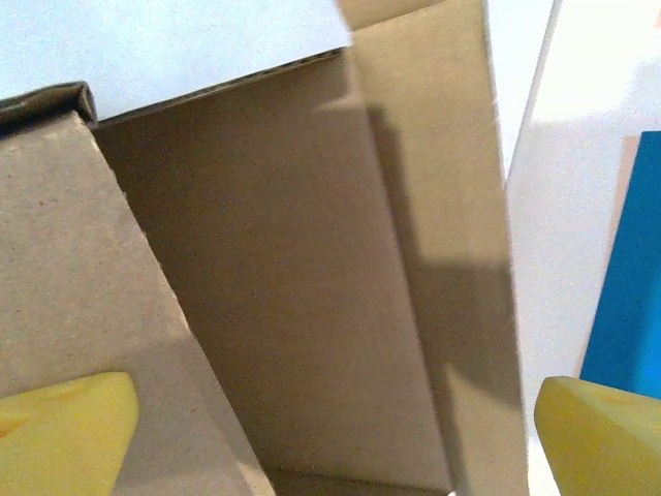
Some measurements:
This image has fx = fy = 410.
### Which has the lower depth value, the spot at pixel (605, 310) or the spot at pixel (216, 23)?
The spot at pixel (216, 23).

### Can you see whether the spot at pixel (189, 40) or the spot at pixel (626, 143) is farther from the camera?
The spot at pixel (626, 143).

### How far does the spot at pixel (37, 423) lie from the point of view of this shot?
Approx. 6.8 cm.

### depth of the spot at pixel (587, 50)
Approx. 53.6 cm.

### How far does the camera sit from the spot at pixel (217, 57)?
Approx. 25.5 cm.

